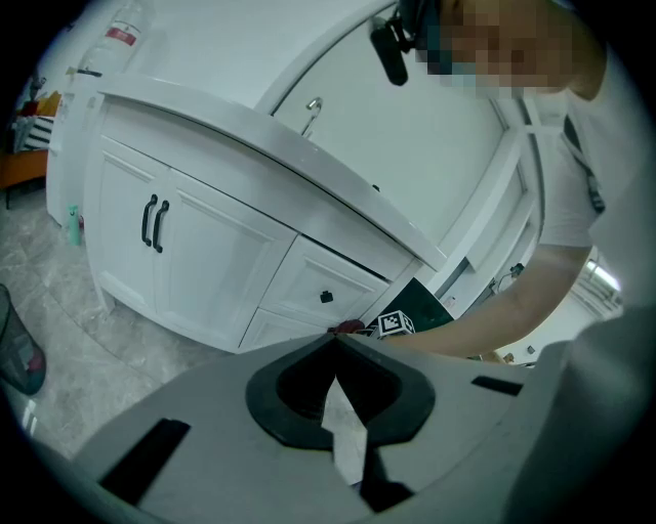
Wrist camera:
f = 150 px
* **lens-to-point <429, 233> distance:** 1078 millimeters
* **point <440, 264> observed depth:** 350 millimeters
* **farther target (point <385, 293>, point <375, 175>):** point <375, 175>
